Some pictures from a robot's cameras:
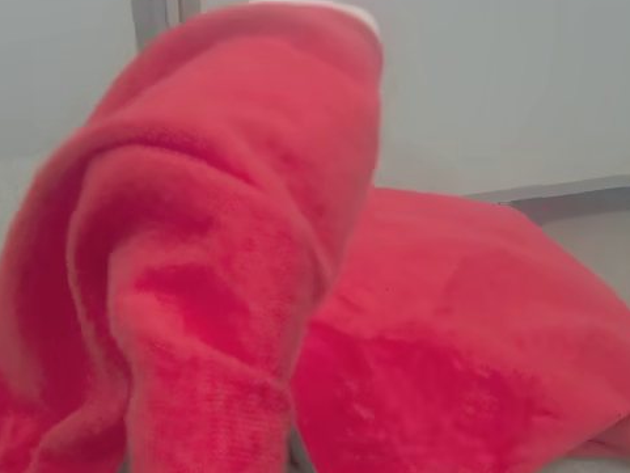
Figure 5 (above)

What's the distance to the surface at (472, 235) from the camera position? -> ~12.0 inches
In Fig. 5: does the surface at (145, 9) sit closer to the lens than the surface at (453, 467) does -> No
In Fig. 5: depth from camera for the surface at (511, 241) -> ~12.1 inches
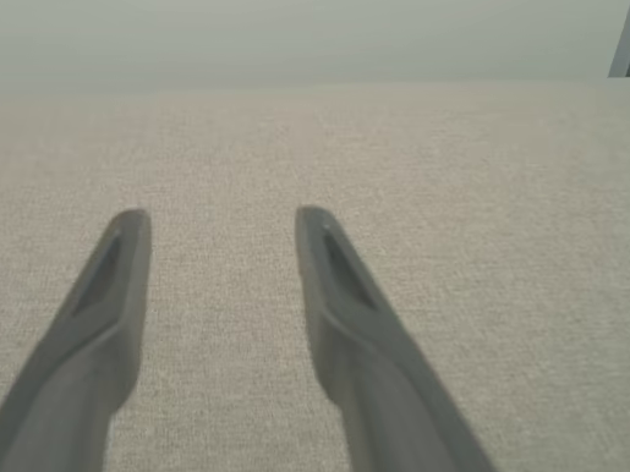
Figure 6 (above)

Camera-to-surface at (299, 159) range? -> ~15.2 inches
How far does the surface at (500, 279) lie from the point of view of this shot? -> ~12.0 inches
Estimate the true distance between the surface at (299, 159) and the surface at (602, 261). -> ~6.8 inches
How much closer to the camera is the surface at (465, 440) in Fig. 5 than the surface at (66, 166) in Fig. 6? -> 5.5 inches
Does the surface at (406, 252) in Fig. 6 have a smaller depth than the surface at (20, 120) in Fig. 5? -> Yes
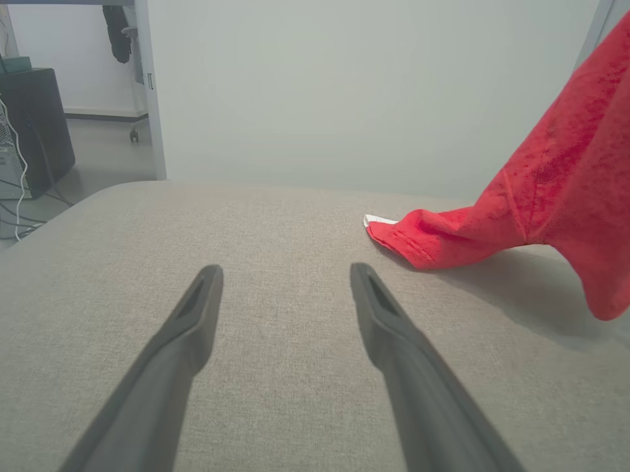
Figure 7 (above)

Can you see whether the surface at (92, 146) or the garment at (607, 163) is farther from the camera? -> The surface at (92, 146)
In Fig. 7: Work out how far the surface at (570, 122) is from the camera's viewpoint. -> ~9.2 inches
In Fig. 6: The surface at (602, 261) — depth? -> ~12.5 inches
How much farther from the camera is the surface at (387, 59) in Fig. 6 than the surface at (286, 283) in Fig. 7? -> 19.0 inches
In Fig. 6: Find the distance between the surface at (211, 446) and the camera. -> ~9.1 inches
